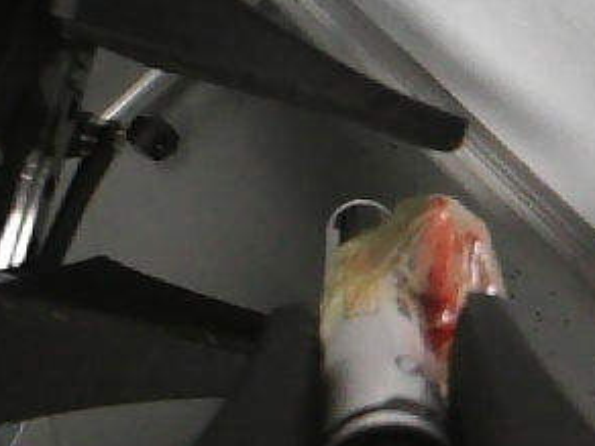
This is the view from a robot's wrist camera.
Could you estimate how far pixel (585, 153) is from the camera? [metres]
0.240 metres
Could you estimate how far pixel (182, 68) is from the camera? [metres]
0.172 metres
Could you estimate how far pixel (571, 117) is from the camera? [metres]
0.239 metres
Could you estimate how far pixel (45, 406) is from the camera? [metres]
0.169 metres
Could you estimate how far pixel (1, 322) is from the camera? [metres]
0.165 metres
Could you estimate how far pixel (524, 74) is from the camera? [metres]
0.245 metres
